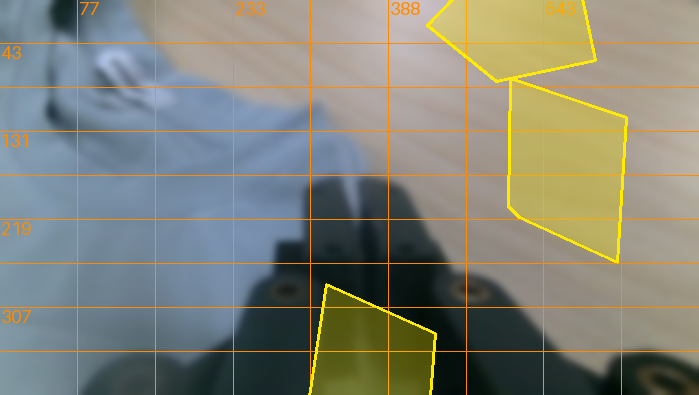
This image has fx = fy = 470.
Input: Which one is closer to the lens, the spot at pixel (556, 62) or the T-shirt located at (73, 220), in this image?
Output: The closer one is the T-shirt located at (73, 220).
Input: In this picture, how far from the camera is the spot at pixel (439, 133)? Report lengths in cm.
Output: Close to 16.9 centimetres.
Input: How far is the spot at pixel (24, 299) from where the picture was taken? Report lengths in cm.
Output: Approximately 12.3 centimetres.
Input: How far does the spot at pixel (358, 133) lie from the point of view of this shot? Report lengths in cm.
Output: Approximately 17.1 centimetres.
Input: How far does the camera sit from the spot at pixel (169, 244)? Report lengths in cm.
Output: Looks like 13.7 centimetres.
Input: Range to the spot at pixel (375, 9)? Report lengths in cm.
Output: It's 21.3 centimetres away.
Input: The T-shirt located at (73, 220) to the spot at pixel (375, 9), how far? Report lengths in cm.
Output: The distance is about 15.5 centimetres.
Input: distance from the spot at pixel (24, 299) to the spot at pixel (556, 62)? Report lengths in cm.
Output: The distance is about 20.0 centimetres.
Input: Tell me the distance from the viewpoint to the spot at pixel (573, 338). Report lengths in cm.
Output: It's roughly 12.9 centimetres from the lens.
